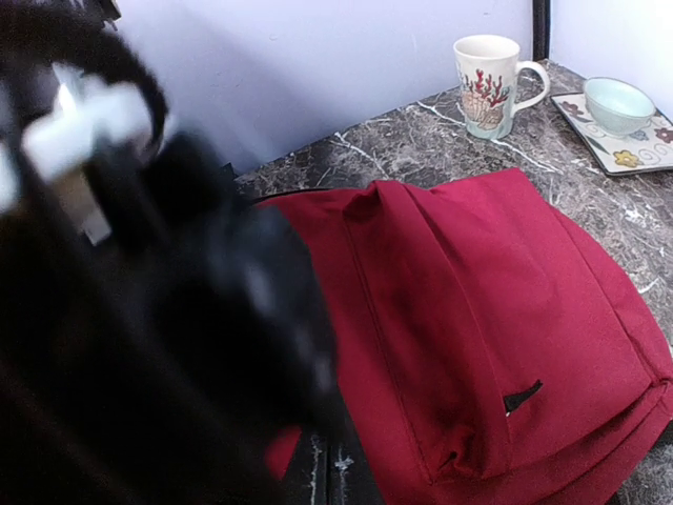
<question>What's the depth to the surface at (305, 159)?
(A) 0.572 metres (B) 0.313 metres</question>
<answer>A</answer>
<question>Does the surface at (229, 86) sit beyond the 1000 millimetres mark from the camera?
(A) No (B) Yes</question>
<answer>A</answer>
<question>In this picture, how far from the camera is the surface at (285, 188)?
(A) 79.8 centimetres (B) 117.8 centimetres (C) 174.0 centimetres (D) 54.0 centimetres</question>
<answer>D</answer>
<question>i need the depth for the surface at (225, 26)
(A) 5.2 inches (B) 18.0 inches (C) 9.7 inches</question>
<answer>B</answer>
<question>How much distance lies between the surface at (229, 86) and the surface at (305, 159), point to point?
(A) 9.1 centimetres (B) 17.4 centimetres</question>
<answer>B</answer>
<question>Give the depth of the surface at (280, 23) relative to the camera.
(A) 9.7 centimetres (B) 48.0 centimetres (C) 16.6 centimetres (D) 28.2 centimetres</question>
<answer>B</answer>
